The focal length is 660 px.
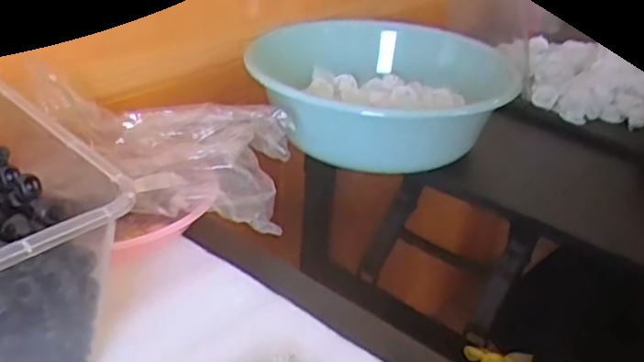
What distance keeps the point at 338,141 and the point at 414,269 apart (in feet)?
2.346

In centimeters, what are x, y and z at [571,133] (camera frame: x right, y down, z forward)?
(30.4, -5.8, 80.4)

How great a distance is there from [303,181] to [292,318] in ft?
1.292

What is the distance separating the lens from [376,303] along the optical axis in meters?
0.847

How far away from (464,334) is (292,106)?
0.347 metres

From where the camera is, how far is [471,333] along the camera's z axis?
0.784 m

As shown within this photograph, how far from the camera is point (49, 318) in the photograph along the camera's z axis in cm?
36.7

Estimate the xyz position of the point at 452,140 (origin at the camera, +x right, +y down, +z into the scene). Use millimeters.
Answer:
(131, -41, 660)

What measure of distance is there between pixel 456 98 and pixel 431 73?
61mm

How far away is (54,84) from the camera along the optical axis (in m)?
0.587

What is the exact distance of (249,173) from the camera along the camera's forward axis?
0.574 metres

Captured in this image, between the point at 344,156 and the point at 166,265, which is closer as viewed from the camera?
the point at 166,265

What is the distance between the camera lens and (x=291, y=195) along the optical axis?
87.2cm

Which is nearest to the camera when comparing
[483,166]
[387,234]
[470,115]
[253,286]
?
[253,286]

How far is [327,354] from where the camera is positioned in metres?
0.442

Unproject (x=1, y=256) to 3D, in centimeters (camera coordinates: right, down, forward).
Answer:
(-14.9, 3.5, 30.7)

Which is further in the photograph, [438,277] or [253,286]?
[438,277]

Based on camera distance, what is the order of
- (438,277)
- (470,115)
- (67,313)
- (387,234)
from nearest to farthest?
(67,313) < (470,115) < (387,234) < (438,277)

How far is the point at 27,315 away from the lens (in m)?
0.354

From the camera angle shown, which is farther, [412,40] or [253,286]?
[412,40]

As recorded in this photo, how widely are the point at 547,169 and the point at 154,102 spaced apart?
0.514m

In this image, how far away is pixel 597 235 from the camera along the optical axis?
821 mm

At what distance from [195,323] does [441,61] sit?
0.437 metres
